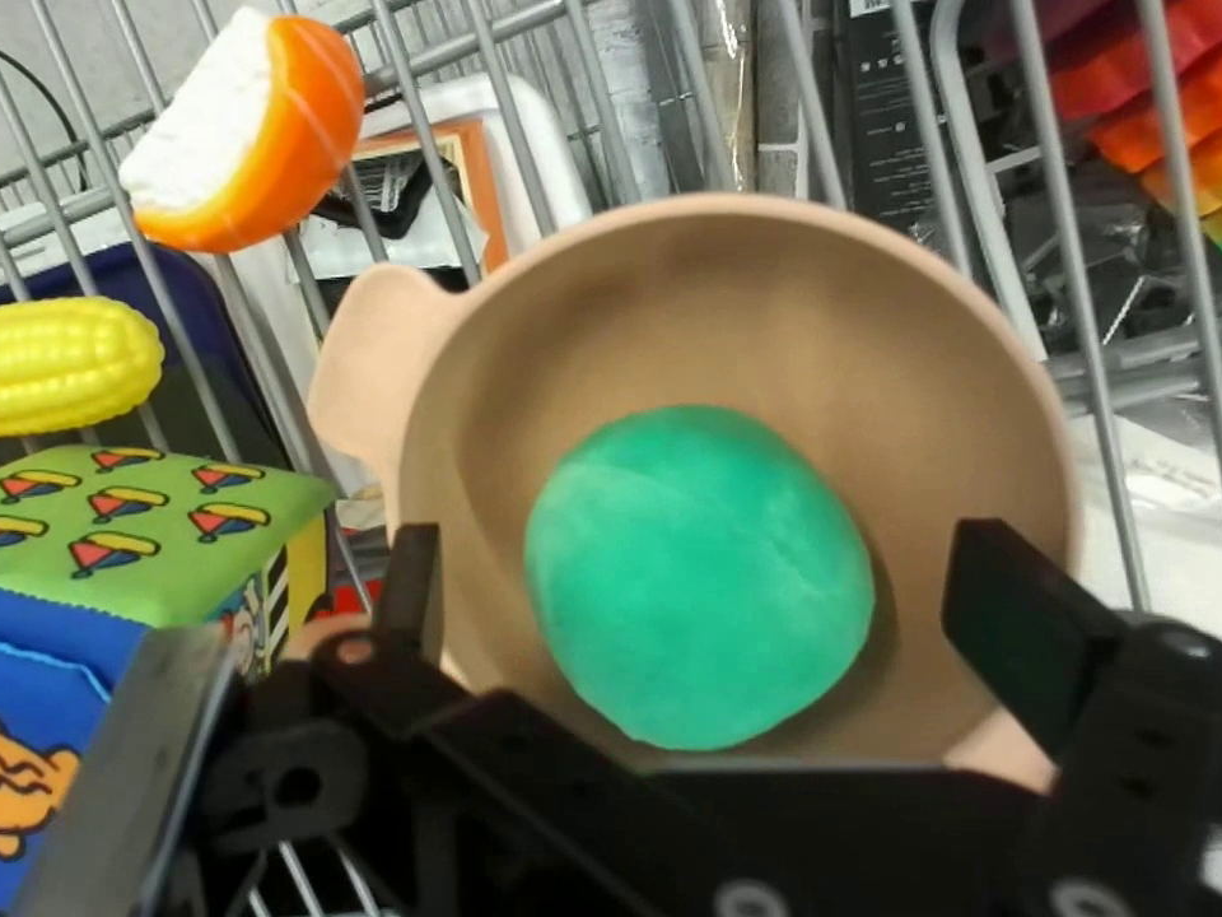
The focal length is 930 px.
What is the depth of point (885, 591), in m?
0.178
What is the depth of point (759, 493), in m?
0.164
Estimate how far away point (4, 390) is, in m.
0.217
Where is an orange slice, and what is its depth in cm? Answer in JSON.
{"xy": [242, 154], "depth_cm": 18.6}
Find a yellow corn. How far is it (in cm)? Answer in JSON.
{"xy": [27, 367], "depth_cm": 21.4}
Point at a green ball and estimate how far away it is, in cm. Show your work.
Pixel: (700, 568)
Edge pixels: (597, 430), (788, 716)
Size in pixels = √((788 - 597)² + (716 - 430)²) = 344 px
True size ≈ 6.2 cm
Distance from the camera = focal length · true size / size in pixels = 930 · 6.2 / 344 = 16.8 cm
